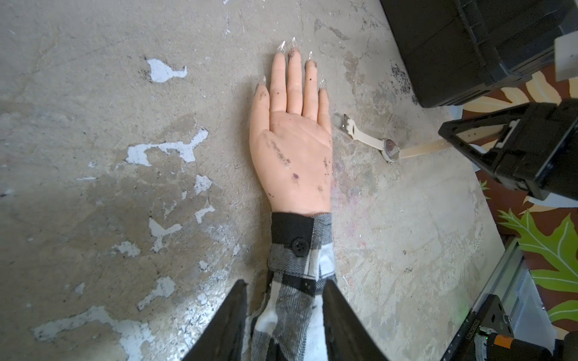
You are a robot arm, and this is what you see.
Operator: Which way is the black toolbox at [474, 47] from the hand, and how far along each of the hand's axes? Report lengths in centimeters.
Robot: right: 27.3 centimetres, then up: 11.5 centimetres, then forward: 27.8 centimetres
